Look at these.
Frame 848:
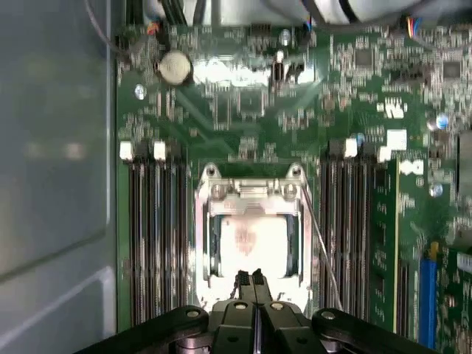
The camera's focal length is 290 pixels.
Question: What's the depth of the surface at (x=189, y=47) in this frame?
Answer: 19.0 cm

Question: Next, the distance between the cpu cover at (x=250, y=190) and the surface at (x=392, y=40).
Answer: 13.6 cm

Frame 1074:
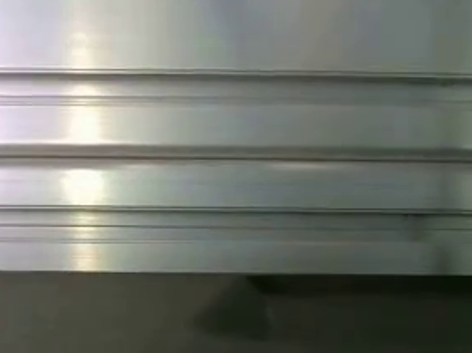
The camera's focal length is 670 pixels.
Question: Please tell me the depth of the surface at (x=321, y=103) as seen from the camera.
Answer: 21.8 cm

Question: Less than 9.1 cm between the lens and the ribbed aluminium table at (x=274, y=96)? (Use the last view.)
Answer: No

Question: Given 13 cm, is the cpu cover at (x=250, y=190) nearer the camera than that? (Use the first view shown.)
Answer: No

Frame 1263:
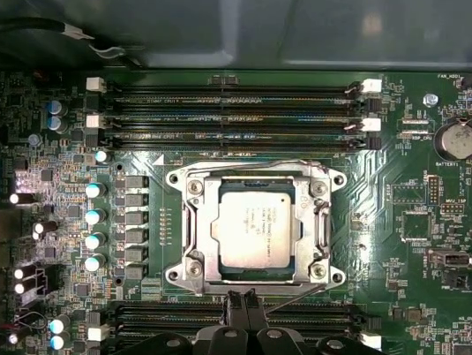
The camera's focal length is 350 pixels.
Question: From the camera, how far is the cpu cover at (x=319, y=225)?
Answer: 19.5 cm

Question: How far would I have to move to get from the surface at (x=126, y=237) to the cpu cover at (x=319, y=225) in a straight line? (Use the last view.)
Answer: 10.8 cm

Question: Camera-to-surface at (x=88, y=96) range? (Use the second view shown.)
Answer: 22.0 cm

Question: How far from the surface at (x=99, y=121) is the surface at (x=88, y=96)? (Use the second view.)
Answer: 0.9 cm

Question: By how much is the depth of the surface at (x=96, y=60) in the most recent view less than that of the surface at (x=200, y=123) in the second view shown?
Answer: 3.1 cm

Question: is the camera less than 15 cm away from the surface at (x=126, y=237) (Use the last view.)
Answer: No

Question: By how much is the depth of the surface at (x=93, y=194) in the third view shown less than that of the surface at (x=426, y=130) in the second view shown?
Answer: 3.1 cm

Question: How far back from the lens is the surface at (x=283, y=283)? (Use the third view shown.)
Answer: 19.5 cm

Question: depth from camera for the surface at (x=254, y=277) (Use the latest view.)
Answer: 19.8 cm

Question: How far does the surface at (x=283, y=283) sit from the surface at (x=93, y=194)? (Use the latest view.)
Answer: 11.7 cm

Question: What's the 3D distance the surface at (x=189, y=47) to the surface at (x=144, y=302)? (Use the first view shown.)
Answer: 17.1 cm

